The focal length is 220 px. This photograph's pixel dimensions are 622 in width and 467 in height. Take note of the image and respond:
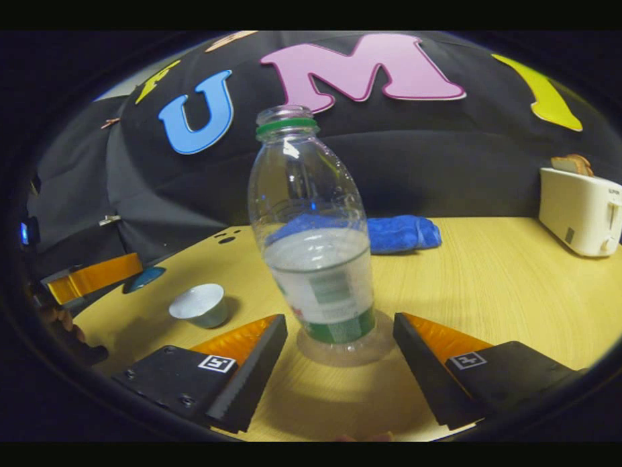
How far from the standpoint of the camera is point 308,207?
0.336ft

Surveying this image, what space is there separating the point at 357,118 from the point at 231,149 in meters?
0.332

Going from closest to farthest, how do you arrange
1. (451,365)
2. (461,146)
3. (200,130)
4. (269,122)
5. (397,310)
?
(451,365)
(269,122)
(397,310)
(461,146)
(200,130)

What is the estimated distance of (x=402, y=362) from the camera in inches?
5.35

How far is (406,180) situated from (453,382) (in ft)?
1.410

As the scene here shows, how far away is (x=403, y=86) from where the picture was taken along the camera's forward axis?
28.4 cm

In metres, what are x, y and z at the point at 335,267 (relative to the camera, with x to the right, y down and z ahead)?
(0.013, 0.020, 0.110)

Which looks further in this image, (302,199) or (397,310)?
(397,310)

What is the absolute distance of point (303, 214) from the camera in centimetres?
10.3

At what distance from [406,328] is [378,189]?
1.258 ft

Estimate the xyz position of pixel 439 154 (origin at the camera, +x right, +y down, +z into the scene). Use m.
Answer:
(0.249, -0.184, 0.342)

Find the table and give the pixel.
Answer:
(510, 283)

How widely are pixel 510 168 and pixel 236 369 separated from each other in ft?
1.798

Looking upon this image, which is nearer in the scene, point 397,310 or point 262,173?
point 262,173

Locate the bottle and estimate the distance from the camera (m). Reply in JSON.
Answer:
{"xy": [313, 243], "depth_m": 0.106}

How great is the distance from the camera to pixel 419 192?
40.9 centimetres

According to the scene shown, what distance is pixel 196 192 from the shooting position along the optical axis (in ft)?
1.864

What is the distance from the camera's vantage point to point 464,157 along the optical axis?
32.2cm

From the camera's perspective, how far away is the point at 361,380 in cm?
13.0

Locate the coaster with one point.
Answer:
[345, 359]
